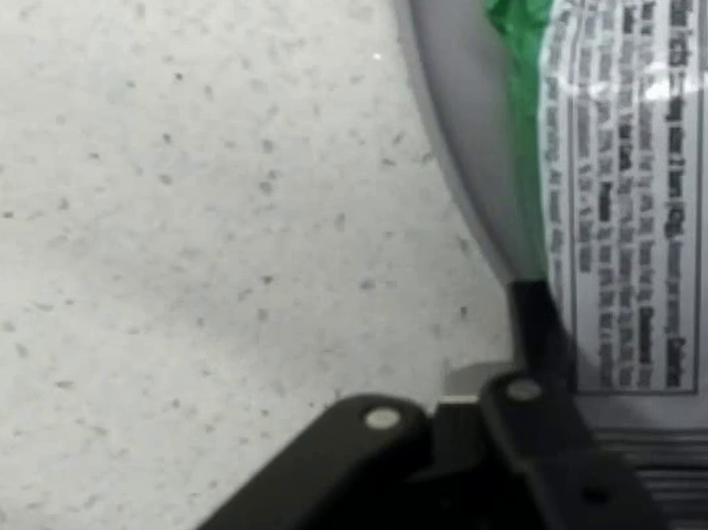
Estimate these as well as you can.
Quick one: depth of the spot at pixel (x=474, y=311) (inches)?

8.0 inches

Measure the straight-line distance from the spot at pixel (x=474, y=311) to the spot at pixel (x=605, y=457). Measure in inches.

4.0 inches

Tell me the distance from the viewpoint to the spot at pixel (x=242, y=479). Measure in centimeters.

23.0 centimeters

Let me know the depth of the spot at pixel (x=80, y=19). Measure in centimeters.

19.7 centimeters

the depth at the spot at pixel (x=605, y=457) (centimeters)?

10.2 centimeters

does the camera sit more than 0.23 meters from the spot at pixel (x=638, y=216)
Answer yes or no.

no

